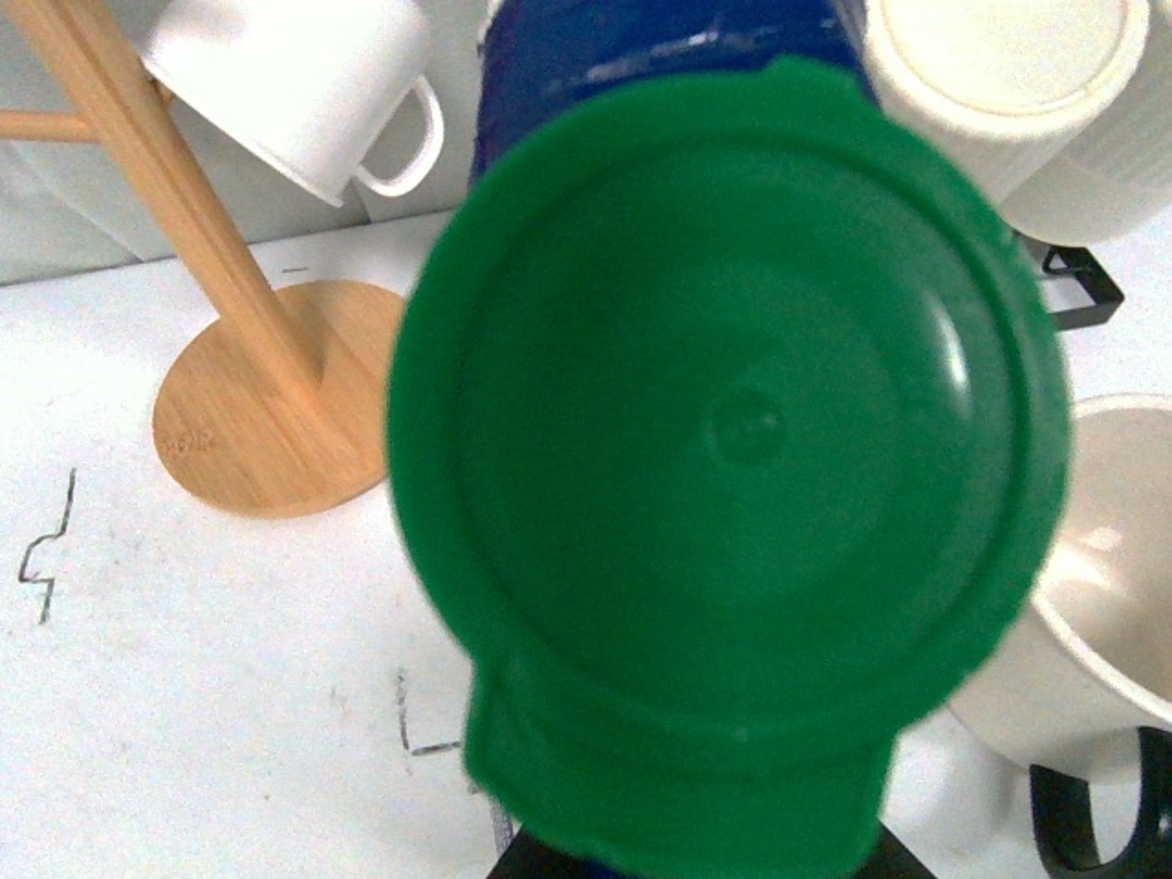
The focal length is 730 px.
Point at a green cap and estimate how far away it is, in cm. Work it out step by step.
Position in the image: (729, 440)
Endpoints: (403, 529), (1066, 430)
Apparent size = √((1066 - 403)² + (529 - 430)²) = 670 px
Real size ≈ 5.4 cm
Distance = focal length × real size / apparent size = 730 × 5.4 / 670 = 5.9 cm
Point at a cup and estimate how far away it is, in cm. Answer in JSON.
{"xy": [303, 81], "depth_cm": 20.9}
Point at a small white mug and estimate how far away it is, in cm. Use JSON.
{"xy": [1075, 678], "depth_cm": 16.7}
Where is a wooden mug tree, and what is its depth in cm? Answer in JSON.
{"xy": [270, 403], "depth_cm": 31.1}
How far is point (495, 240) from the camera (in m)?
0.057
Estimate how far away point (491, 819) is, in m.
0.225
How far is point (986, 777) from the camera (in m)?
0.227
